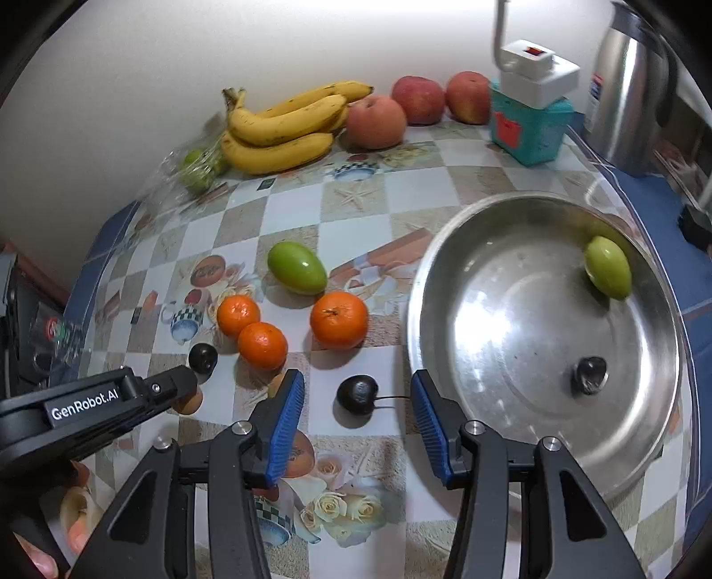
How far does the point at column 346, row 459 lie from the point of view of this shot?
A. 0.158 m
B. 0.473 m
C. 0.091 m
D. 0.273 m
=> A
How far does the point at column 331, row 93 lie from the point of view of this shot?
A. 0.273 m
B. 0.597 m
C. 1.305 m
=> A
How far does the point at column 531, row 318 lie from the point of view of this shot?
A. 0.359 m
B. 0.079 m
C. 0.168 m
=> C
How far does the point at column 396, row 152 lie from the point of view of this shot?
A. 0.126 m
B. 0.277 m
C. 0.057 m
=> B
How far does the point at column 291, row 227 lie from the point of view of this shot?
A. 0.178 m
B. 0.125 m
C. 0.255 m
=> C
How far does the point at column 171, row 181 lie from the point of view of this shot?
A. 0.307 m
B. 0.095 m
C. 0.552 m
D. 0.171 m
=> A
